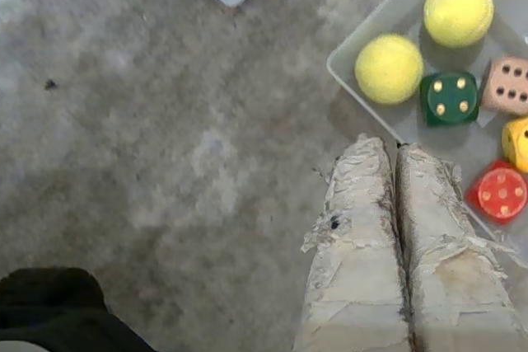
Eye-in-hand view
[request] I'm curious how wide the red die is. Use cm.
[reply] 5.0 cm
